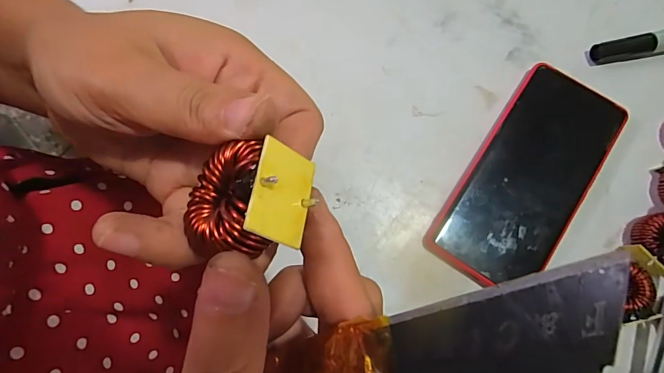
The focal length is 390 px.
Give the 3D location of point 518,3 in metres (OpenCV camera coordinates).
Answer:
(0.149, -0.146, 0.314)

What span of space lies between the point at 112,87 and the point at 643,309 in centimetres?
31.8

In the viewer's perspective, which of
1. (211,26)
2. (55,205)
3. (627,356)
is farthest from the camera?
(55,205)

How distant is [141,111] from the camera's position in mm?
124

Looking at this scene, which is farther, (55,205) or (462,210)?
(55,205)

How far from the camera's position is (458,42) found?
30.9 centimetres

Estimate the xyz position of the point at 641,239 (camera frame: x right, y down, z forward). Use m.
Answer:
(0.208, 0.035, 0.264)

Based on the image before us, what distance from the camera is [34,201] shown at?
0.965 ft

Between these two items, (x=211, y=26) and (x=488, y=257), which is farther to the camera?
(x=488, y=257)

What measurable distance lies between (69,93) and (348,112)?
0.649ft

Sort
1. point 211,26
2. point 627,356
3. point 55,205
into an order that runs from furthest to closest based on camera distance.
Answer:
point 55,205
point 627,356
point 211,26

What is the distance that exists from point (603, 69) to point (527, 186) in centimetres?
12.1

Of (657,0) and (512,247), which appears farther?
(657,0)

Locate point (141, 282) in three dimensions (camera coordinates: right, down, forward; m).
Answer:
(-0.165, 0.083, 0.340)

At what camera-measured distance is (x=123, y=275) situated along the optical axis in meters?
0.327

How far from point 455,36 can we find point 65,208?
333 millimetres

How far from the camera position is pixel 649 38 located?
0.294 meters

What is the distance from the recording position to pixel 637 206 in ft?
0.924

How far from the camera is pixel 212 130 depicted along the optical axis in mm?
117

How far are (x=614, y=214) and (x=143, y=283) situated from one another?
1.234 ft

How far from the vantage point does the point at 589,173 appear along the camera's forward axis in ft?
0.913

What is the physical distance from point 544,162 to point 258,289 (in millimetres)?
250

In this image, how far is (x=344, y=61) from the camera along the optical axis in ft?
1.024
